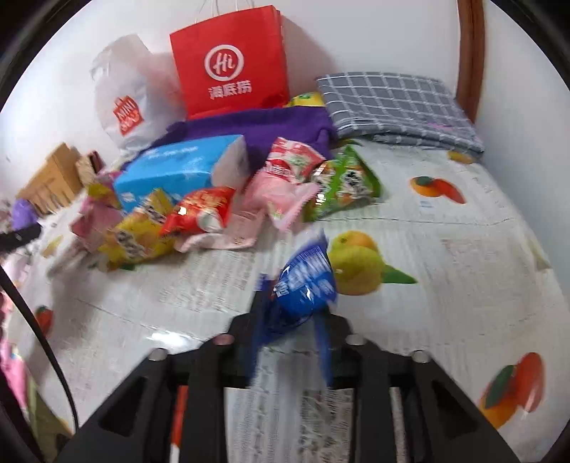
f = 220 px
Does the spot at (121, 148) sit beyond the 90 cm mark from the camera? True or false?
false
Which is the more distant of the spot at (359, 206) and the spot at (472, 270)?
the spot at (359, 206)
How much farther away does the spot at (189, 248) sit than the spot at (241, 347)?
10.5 cm
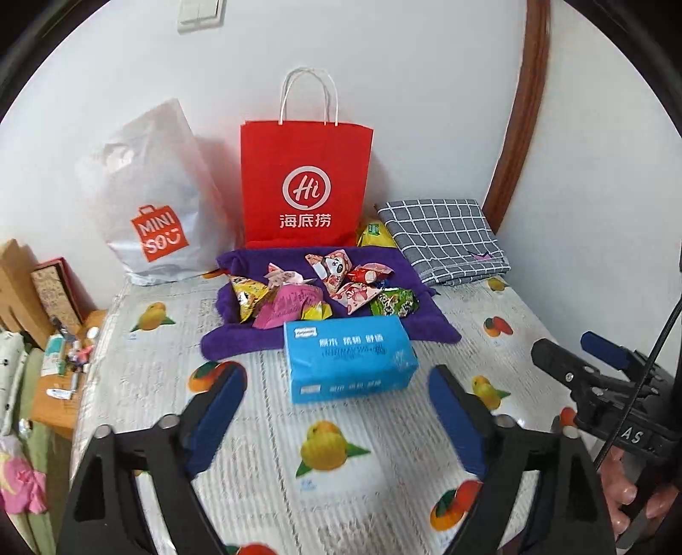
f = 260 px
Does the spot at (363, 370) sit beyond the 60 cm mark from the camera? True or false?
false
Which is the more distant of the spot at (519, 445) and the spot at (214, 200)?
the spot at (214, 200)
How much farther away does the spot at (155, 288) sit than the spot at (310, 299)?
6.2 cm
